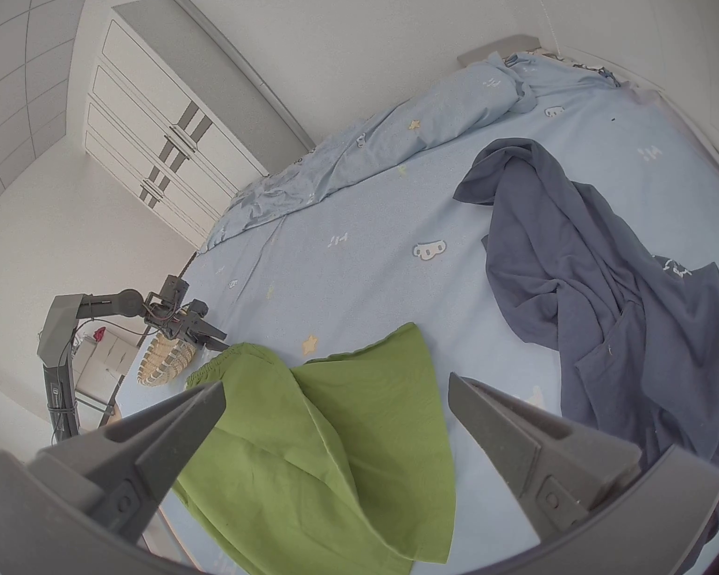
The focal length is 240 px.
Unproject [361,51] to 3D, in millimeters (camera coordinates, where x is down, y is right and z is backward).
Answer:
(-1351, 56, -1015)

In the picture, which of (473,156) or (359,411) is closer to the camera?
(359,411)

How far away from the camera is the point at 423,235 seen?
1.277ft

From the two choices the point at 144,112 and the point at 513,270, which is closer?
the point at 513,270

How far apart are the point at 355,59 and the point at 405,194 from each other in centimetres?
128.5

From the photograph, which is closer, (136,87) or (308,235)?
(308,235)

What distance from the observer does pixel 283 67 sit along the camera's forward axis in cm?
113.2

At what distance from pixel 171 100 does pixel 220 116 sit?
35.1cm

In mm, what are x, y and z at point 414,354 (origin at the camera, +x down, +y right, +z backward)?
(78, 64, -277)

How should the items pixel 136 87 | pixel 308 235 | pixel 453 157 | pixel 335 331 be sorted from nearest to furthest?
1. pixel 335 331
2. pixel 453 157
3. pixel 308 235
4. pixel 136 87

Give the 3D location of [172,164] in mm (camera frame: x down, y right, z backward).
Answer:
(-886, -1359, -1316)

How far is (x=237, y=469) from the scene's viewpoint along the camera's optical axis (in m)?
0.28

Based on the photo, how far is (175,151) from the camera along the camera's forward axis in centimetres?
121.1

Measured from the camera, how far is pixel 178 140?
44.71 inches

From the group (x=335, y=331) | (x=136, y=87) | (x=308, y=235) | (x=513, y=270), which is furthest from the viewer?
(x=136, y=87)

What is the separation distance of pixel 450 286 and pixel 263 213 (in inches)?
31.58

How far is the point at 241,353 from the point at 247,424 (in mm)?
153

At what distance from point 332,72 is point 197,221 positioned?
5.518ft

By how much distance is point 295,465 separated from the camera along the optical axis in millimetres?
255

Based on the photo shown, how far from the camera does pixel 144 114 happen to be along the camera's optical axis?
95.5cm

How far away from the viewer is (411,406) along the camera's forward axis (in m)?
0.24

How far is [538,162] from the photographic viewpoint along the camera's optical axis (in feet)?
0.89

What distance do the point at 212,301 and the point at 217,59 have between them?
157.7cm
